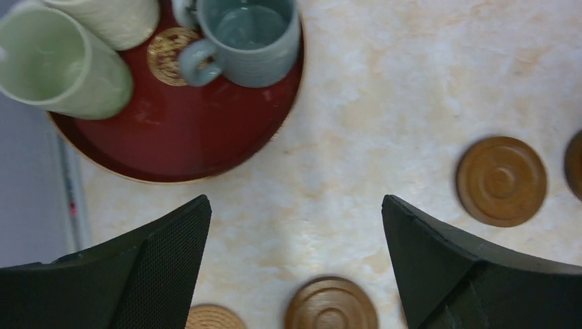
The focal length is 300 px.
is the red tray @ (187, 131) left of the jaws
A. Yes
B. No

A

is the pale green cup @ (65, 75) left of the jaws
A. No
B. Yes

B

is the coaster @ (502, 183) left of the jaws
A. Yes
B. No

B

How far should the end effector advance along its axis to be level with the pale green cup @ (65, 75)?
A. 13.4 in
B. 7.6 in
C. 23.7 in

B

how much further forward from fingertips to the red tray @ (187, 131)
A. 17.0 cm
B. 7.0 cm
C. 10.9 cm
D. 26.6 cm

A

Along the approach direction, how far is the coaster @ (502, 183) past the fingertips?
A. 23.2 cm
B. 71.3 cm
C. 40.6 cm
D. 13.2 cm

D

